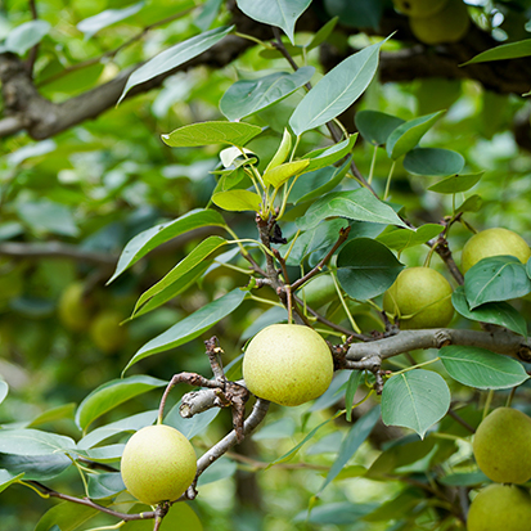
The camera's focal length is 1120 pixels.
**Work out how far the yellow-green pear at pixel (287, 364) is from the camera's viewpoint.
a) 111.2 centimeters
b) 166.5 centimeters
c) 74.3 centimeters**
c

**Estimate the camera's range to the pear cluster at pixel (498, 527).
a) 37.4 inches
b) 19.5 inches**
a

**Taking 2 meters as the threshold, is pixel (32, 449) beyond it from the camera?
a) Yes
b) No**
b

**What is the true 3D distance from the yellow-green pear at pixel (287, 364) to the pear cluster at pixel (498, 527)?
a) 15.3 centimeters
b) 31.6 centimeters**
b

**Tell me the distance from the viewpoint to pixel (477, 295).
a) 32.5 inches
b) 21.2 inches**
a

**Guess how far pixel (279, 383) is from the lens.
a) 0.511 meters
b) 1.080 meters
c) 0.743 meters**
c

